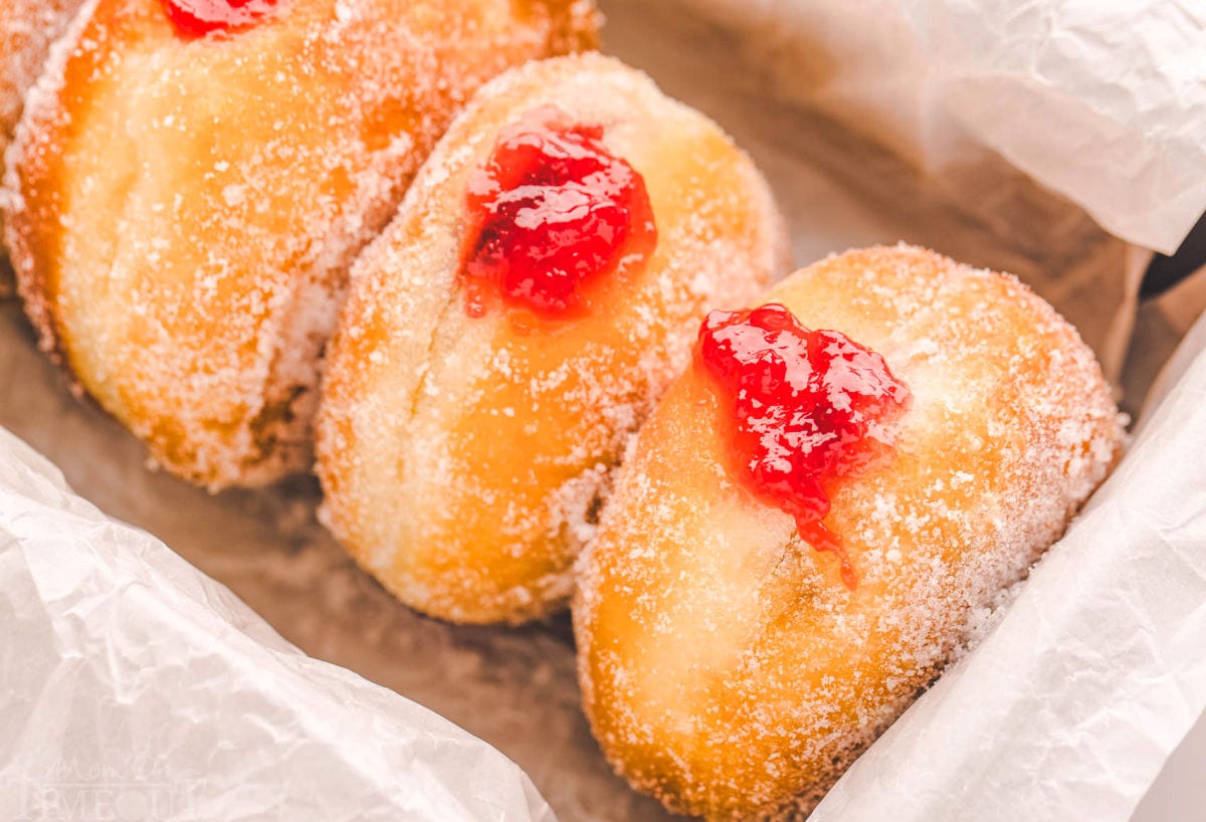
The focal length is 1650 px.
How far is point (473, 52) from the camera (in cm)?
26.4
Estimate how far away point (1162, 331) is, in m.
0.29
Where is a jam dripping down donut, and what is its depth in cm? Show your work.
Position in the image: (800, 411)
Endpoints: (752, 310), (857, 582)
Size in the image = sqrt((857 - 752)^2 + (582 - 310)^2) = 292 px
Real size ≈ 4.0 cm
Depth = focal length * real size / size in the image = 1650 * 4.0 / 292 = 22.6 cm
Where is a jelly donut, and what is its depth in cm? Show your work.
Position in the image: (530, 330)
Endpoints: (390, 590), (655, 88)
Size in the image = sqrt((655 - 390)^2 + (590 - 88)^2) = 568 px
Real size ≈ 8.5 cm
Depth = focal length * real size / size in the image = 1650 * 8.5 / 568 = 24.7 cm
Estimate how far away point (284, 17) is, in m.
0.24
